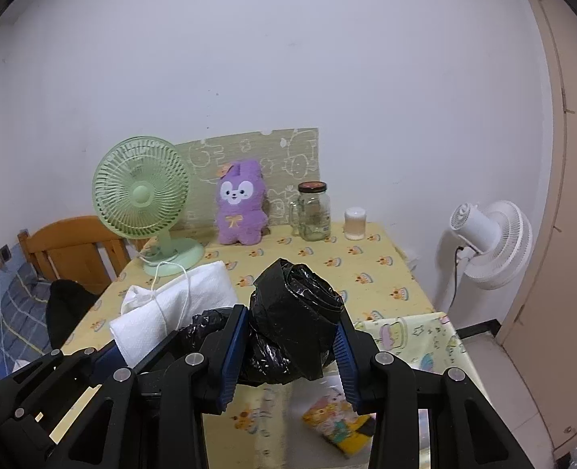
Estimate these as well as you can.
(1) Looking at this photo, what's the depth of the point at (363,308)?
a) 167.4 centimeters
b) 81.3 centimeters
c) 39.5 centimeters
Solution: c)
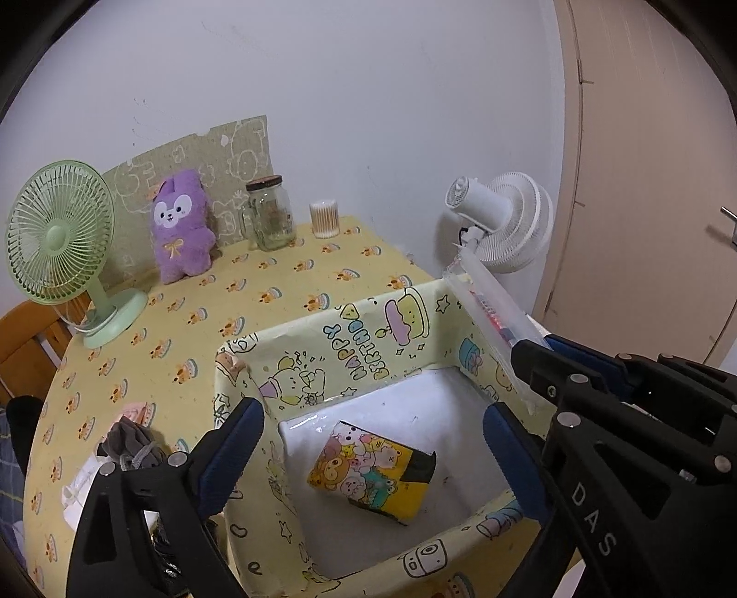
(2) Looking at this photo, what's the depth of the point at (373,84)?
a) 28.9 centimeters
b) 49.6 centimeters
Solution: b)
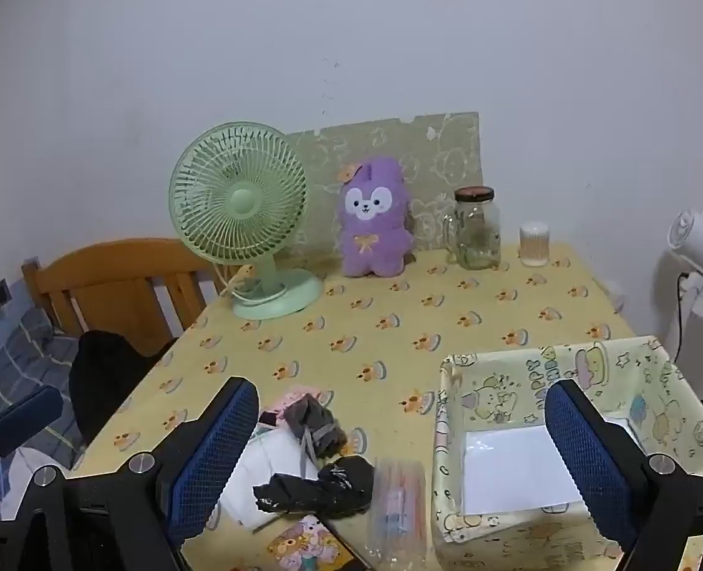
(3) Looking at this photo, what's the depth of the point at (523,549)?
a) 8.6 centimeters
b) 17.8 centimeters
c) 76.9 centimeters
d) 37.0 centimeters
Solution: b)
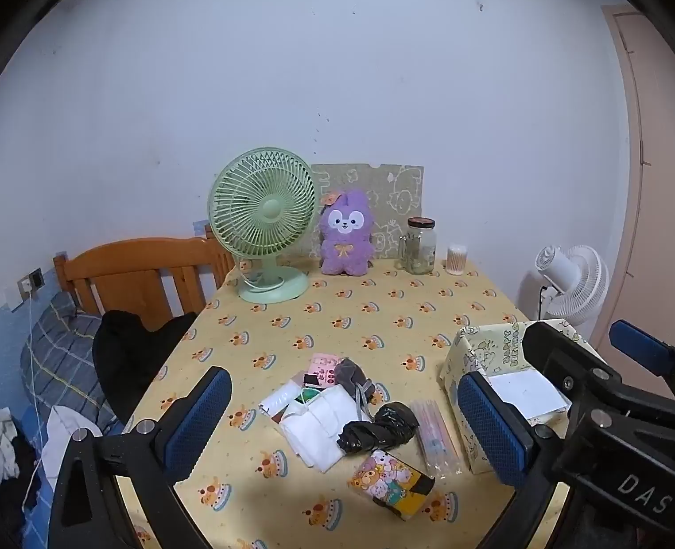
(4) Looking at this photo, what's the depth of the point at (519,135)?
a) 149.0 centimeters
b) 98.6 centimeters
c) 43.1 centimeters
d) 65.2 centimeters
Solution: d)
